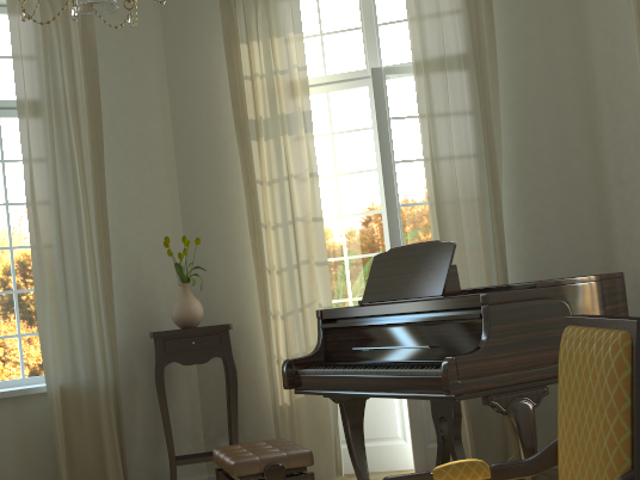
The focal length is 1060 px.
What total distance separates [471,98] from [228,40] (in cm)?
167

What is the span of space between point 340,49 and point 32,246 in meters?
2.48

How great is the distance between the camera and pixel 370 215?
7.29 m

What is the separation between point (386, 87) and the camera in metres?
6.99

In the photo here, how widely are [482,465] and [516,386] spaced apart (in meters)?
1.74

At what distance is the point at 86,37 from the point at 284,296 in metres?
2.12

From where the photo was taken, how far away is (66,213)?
22.1 ft

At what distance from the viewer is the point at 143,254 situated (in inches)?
282

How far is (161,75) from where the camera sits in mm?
7354

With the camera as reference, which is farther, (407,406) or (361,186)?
(361,186)

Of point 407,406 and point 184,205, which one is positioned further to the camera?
point 184,205

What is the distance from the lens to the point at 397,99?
23.0 feet

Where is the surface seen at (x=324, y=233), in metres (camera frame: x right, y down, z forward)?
(0.03, -0.04, 6.86)

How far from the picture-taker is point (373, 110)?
729 cm

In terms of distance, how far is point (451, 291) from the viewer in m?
4.94

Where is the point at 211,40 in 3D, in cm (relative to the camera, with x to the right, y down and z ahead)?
(-74, -137, 729)

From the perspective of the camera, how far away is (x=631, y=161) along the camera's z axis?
6341mm

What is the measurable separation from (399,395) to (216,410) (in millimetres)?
2688

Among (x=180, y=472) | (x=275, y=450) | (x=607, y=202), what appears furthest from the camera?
(x=180, y=472)

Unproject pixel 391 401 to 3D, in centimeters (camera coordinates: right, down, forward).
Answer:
(49, 110, 720)

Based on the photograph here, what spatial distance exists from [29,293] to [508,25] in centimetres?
358

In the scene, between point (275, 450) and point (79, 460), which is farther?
point (79, 460)

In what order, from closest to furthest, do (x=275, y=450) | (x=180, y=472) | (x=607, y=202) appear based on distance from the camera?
(x=275, y=450)
(x=607, y=202)
(x=180, y=472)
